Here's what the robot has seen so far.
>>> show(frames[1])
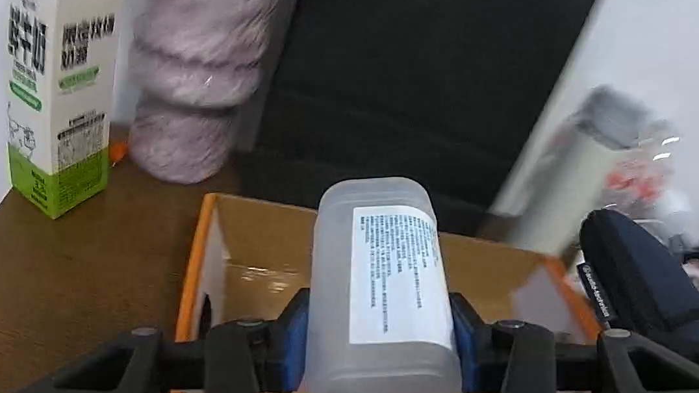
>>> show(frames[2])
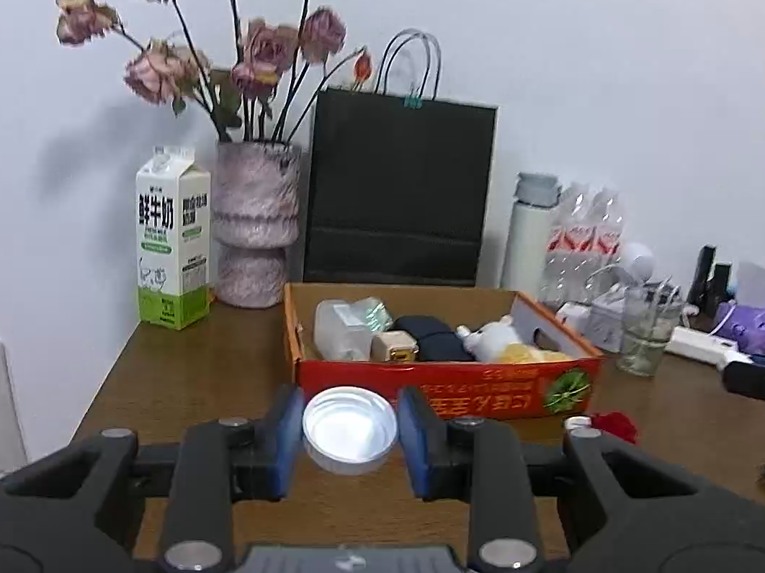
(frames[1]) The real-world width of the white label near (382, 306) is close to 2.6 cm.
